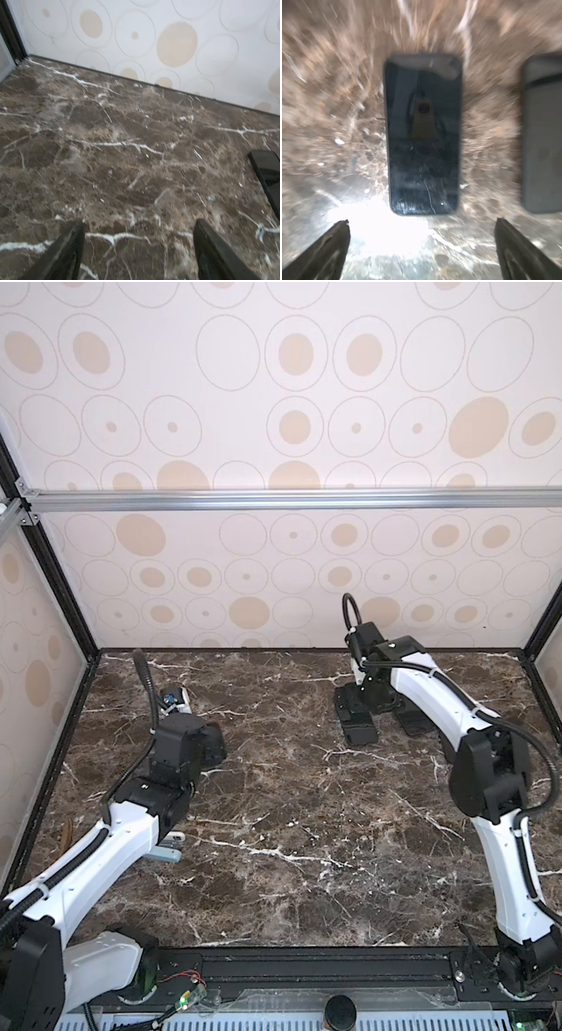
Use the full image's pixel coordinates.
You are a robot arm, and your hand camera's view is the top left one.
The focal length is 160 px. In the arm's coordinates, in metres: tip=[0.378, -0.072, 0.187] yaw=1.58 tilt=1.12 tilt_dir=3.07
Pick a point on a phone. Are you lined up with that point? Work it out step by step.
Phone: pixel (279, 186)
Going straight down, the gripper lands at: (115, 252)
Error right in the picture ≈ 0.346 m
Error up in the picture ≈ 0.113 m
Picture right, in the arm's axes = (cos(yaw), sin(yaw)) = (cos(1.58), sin(1.58)) = (-0.009, 1.000)
Picture up, in the arm's axes = (-sin(yaw), cos(yaw)) = (-1.000, -0.009)
Move = error right × picture right + error up × picture up = 0.346 × (-0.009, 1.000) + 0.113 × (-1.000, -0.009) = (-0.116, 0.345) m
Target = tip + move = (0.378, -0.072) + (-0.116, 0.345) = (0.262, 0.273) m
Length of the move = √((-0.116)² + 0.345²) = 0.364 m
Lined up (within 0.02 m)? 0.364 ≥ 0.02, so no
